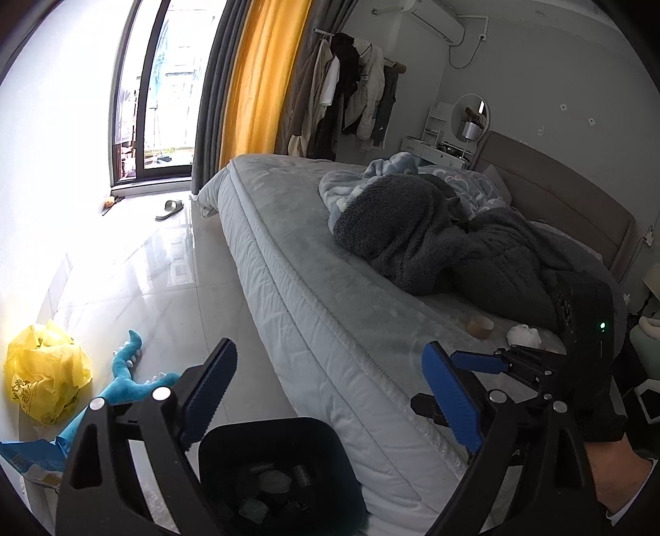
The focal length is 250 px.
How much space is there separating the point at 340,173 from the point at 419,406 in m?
0.623

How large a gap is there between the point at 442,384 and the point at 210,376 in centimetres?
9.3

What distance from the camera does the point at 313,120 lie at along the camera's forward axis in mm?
1521

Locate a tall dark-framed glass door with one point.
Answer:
(164,95)

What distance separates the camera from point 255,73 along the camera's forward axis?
4.124 feet

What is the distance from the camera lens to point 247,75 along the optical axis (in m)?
1.249

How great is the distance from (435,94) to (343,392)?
9.716 ft

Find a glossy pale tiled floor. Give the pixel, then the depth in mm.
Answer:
[136, 280], 852 mm

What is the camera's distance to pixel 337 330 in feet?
1.106

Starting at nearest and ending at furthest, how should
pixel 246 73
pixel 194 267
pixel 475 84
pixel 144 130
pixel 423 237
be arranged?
pixel 423 237 < pixel 194 267 < pixel 246 73 < pixel 144 130 < pixel 475 84

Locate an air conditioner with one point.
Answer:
(433,18)

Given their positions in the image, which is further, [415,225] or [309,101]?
[309,101]

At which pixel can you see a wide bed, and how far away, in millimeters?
[313,271], 430 millimeters

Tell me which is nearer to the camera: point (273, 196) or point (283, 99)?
point (273, 196)

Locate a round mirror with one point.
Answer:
(470, 111)

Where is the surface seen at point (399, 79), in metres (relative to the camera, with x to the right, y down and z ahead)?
(0.672, -1.843, 1.822)

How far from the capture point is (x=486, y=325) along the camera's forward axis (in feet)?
1.179

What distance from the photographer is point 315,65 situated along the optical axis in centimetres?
125.0

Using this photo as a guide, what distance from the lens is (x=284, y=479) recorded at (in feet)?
1.400

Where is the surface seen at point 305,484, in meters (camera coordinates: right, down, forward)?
(-0.054, 0.492, 0.437)

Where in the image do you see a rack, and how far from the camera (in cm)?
[351,95], 159.1 cm

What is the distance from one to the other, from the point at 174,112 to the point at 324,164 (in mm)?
1443

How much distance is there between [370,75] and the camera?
148.9cm
